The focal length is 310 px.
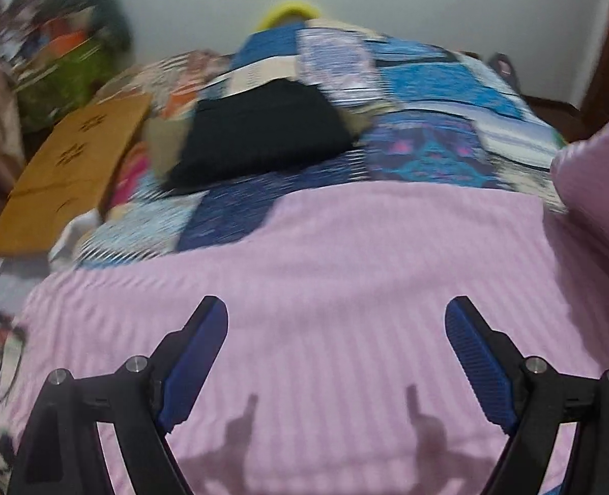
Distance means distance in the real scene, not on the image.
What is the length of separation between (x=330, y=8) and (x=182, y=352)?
5.460ft

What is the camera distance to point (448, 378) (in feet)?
0.563

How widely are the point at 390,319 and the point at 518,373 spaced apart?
0.142 metres

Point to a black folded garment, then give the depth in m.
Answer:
[263, 139], 0.387 m

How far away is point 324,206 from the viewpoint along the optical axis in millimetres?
278

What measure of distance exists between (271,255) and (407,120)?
28.2cm

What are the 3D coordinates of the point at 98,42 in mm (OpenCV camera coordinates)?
(-1093, -983, 1073)

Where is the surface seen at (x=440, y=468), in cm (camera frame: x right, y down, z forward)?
(7.0, 12.6, 13.0)

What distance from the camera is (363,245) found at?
246 mm

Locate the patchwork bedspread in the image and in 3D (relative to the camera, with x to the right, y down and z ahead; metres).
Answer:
(436, 143), at (0.171, -0.135, 0.366)

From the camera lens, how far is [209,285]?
243 mm

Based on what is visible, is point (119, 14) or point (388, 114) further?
point (119, 14)

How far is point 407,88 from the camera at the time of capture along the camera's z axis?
0.554 meters

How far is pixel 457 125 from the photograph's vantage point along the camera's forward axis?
15.85 inches

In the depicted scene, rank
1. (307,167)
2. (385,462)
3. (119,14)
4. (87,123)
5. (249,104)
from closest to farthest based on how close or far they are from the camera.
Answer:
(385,462), (307,167), (249,104), (87,123), (119,14)

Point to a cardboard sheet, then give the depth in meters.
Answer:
(76, 173), 0.505 meters

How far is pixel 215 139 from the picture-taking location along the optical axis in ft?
1.266

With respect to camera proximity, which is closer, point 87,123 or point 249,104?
point 249,104

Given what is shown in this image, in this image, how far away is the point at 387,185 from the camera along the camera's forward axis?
0.281m

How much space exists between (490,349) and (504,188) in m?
0.343
